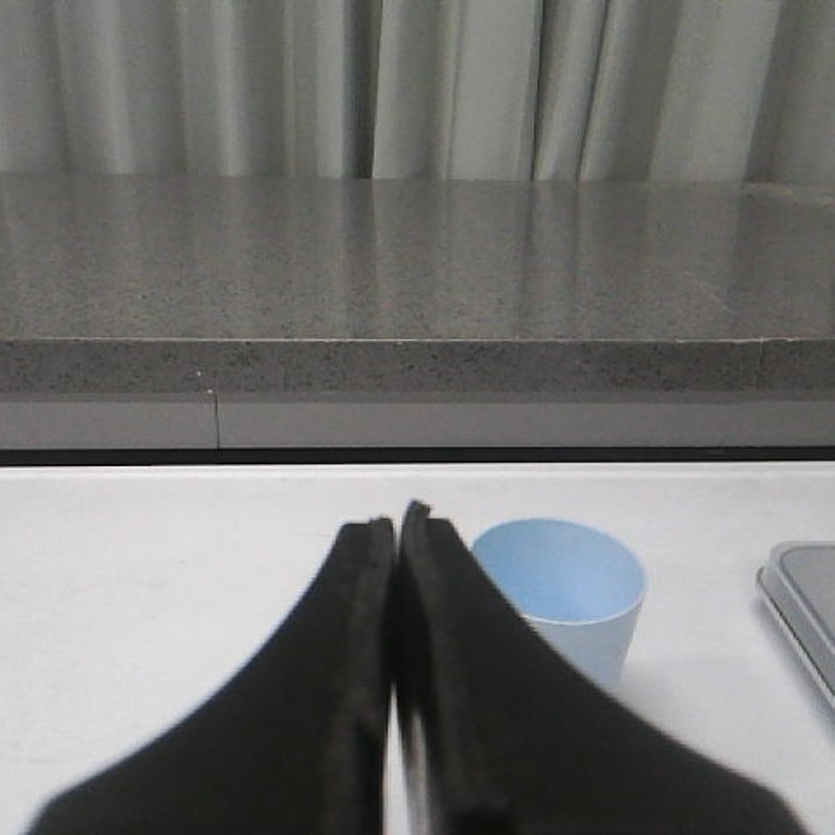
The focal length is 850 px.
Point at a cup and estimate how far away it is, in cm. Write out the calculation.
Pixel: (564, 574)
Endpoints: (513, 521), (630, 638)
Size in the image = √((630 − 513)² + (638 − 521)²) = 165 px
Actual size ≈ 7.4 cm
Distance = focal length × actual size ÷ size in the image = 850 × 7.4 ÷ 165 = 38.1 cm
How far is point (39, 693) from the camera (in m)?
0.405
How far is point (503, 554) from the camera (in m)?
0.396
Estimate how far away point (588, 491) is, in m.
0.579
